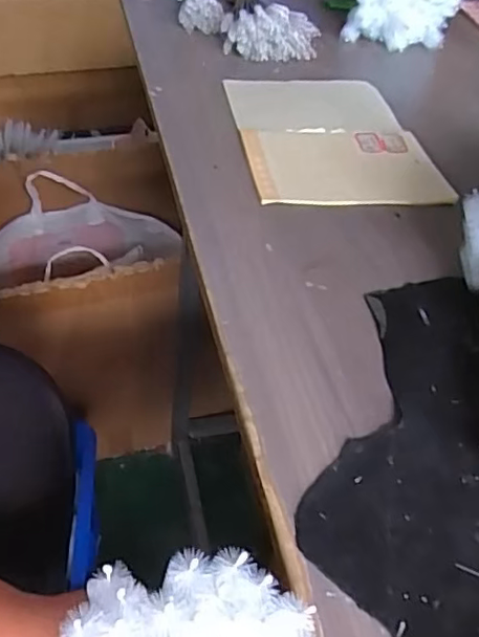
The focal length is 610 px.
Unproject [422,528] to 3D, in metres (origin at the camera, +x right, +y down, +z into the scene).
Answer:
(0.097, 0.111, 0.328)

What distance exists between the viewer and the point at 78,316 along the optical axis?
0.80 metres

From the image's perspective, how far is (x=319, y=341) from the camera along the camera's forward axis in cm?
42.5

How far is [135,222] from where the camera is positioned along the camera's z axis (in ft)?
3.35

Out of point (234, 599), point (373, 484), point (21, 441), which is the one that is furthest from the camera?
point (21, 441)

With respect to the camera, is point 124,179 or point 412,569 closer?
point 412,569

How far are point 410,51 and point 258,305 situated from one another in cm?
57.2

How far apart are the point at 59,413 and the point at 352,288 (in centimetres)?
23.3

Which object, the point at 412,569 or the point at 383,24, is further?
the point at 383,24

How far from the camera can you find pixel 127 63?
172.0cm

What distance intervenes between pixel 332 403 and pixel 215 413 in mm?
717

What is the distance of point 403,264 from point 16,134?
1.02 meters

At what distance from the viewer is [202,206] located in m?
0.52

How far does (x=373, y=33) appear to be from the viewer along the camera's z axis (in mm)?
817

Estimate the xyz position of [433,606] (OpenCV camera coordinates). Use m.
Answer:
(0.094, 0.139, 0.301)

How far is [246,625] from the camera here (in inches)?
9.40

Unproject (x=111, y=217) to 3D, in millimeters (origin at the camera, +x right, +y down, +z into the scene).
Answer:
(-218, -172, 1021)

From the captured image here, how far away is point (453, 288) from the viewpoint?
474 mm

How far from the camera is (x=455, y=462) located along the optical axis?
0.36 metres

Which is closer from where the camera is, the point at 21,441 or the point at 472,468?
the point at 472,468

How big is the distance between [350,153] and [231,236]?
19.3 cm

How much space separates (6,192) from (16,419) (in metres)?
0.65

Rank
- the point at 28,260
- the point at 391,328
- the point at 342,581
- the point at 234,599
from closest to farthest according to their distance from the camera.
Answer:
1. the point at 234,599
2. the point at 342,581
3. the point at 391,328
4. the point at 28,260
